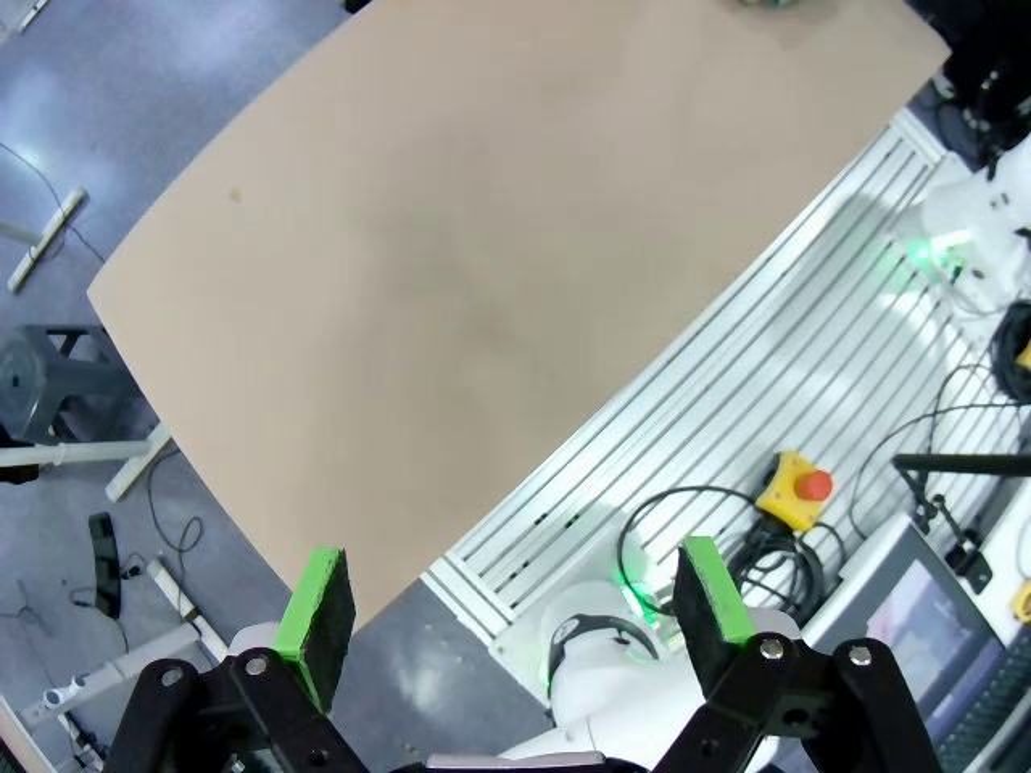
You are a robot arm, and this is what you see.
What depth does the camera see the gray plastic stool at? 1195 millimetres.
